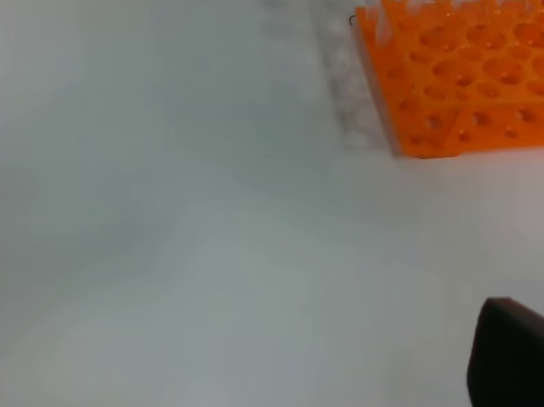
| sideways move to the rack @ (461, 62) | right 15 cm |
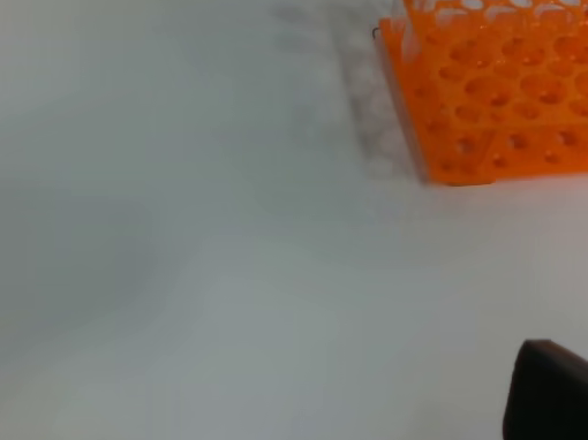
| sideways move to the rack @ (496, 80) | right 15 cm |
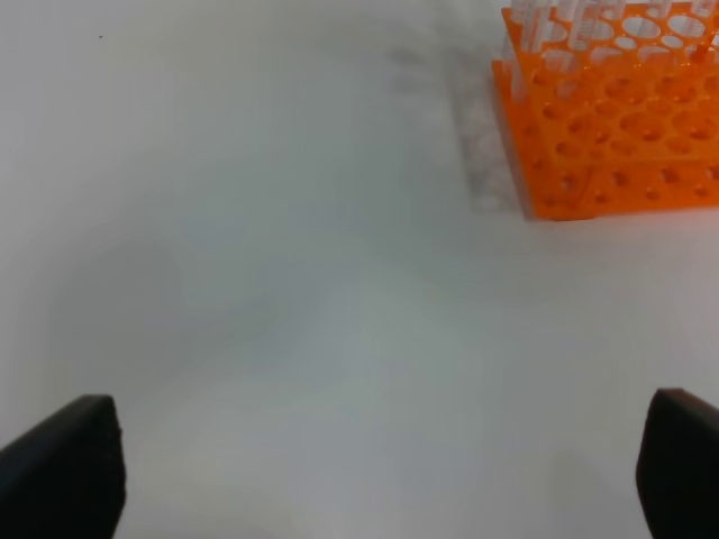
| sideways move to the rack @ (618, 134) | right 14 cm |
